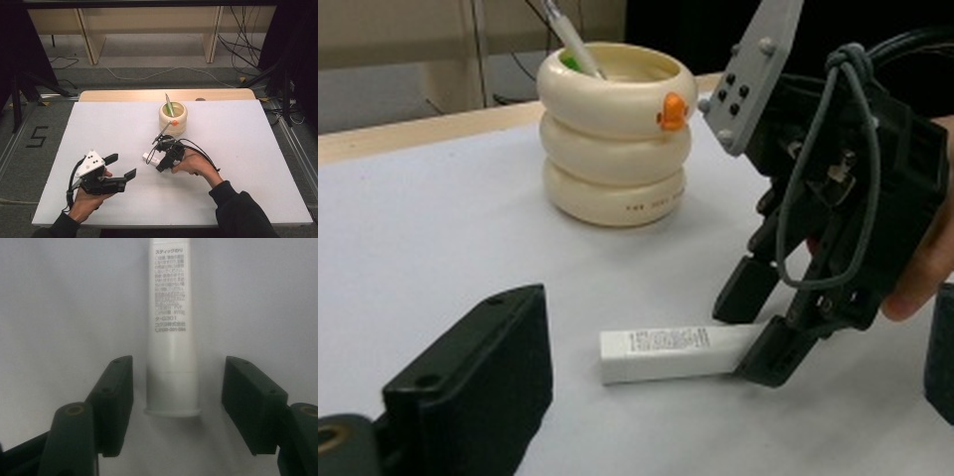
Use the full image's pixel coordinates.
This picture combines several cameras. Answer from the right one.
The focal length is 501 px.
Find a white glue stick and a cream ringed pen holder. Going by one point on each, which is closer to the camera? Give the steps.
White glue stick: at (667, 350), depth ≈ 23.8 cm
Cream ringed pen holder: at (616, 139), depth ≈ 30.2 cm
Comparison: 23.8 < 30.2
Closer to the camera: white glue stick
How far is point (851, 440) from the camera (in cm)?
23.8
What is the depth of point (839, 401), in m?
0.255
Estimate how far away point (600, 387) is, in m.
0.241
